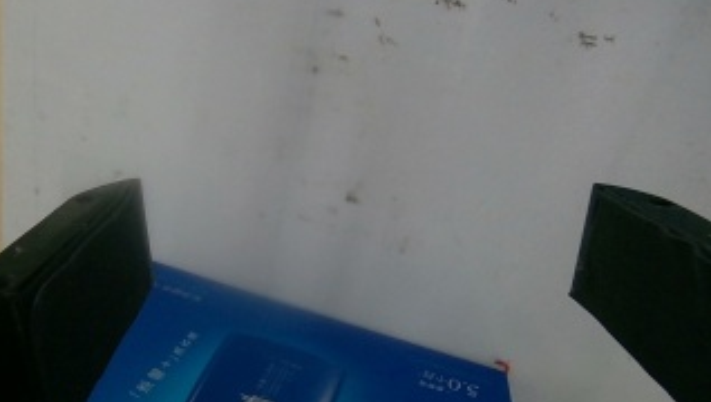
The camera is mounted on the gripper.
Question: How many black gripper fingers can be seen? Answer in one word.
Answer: Two

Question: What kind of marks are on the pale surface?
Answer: It has scattered small dark specks and smudges.

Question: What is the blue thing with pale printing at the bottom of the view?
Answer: It looks like a printed package or box, only partly in view.

Question: Please verify whether the lens is less than 0.7m from the spot at pixel (271,298). Yes or no?
Answer: Yes.

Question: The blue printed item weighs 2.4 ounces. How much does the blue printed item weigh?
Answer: 2.4 ounces

